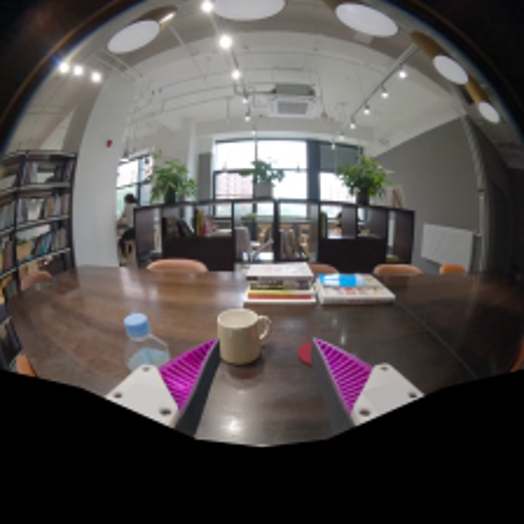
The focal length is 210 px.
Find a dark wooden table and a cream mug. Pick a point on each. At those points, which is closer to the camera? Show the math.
Dark wooden table: at (94, 305), depth ≈ 55.2 cm
Cream mug: at (239, 335), depth ≈ 35.5 cm
Compare the depths: 35.5 < 55.2
Closer: cream mug
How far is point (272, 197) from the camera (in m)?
1.857
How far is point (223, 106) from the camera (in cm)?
412.5
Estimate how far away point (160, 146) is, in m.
5.115
